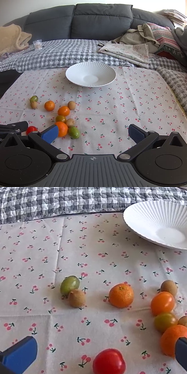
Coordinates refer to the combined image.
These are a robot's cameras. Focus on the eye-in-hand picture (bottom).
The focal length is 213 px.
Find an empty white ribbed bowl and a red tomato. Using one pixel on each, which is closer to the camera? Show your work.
Empty white ribbed bowl: at (171, 225), depth ≈ 47.2 cm
Red tomato: at (109, 364), depth ≈ 22.9 cm
Comparison: 22.9 < 47.2
Closer to the camera: red tomato
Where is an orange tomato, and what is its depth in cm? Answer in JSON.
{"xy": [162, 303], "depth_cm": 29.2}
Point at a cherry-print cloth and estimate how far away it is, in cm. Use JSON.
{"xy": [80, 256], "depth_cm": 40.7}
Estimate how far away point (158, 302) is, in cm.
29.3
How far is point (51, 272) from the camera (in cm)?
37.5
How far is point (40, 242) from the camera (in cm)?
44.6
